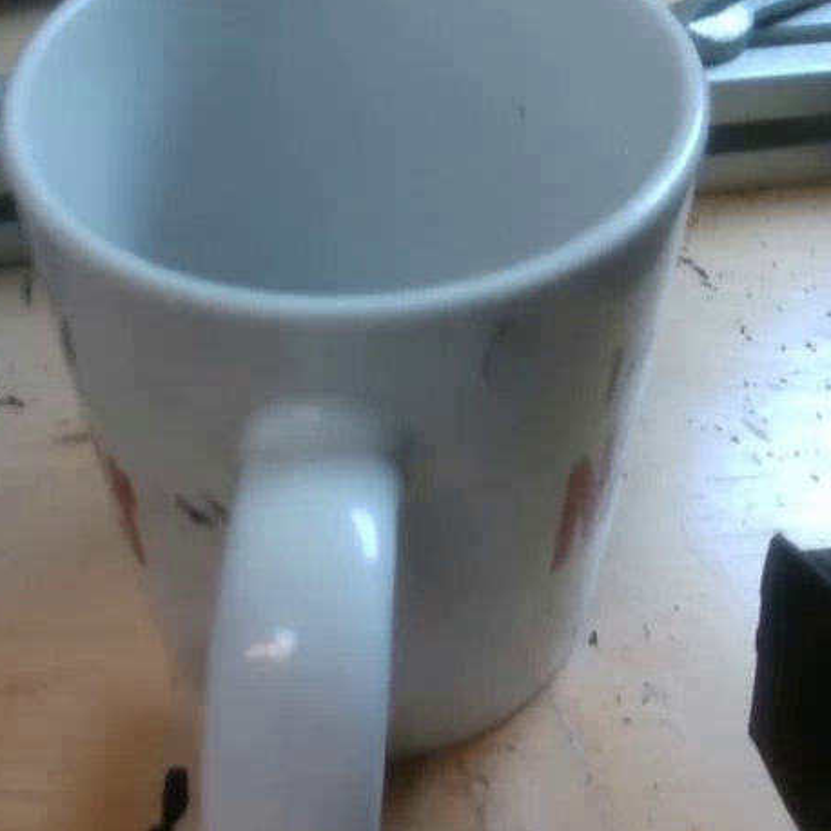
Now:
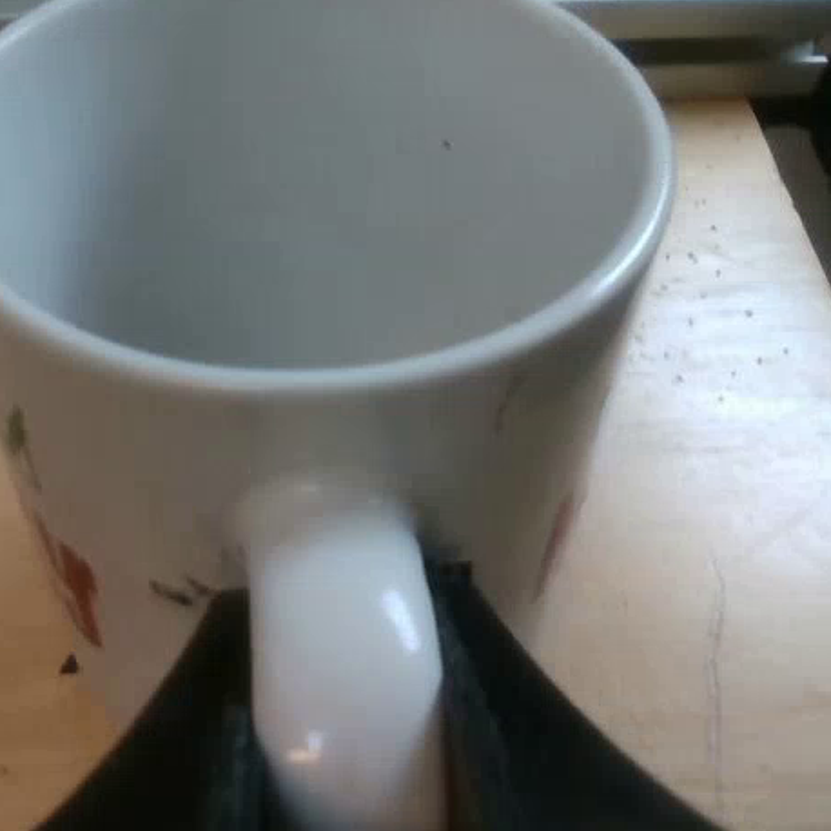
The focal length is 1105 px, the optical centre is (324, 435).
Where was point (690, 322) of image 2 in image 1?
[818, 416]
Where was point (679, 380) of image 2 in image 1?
[812, 477]
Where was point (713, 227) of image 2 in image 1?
[829, 314]
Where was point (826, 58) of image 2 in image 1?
out of view
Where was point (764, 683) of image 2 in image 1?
out of view
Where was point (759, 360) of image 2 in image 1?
out of view
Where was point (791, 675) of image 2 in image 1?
out of view
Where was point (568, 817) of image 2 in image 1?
on the gripper
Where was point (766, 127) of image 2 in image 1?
out of view
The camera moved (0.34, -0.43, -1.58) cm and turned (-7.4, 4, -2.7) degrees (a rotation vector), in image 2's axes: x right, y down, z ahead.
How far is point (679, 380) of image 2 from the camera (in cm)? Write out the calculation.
In image 1: (812, 477)
Lens distortion: small
Without the rotation = (812, 477) rotated by (7.4, -4, 2.7) degrees = (724, 355)
Shift in x = 724 - 679 = 45 px
Pixels from centre = 724 - 324 = 400 px
Depth = (focal length * move right - pixels from centre * move ahead) / shift = (1105 * 0.34 - 400 * (-1.58)) / 45 = (375.7 - (-632)) / 45 = 1007.7 / 45 = 22.4 cm
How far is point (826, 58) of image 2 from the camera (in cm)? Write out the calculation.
In image 1: out of view, so can't triangulate
Depth by eye ≈ 27.4 cm
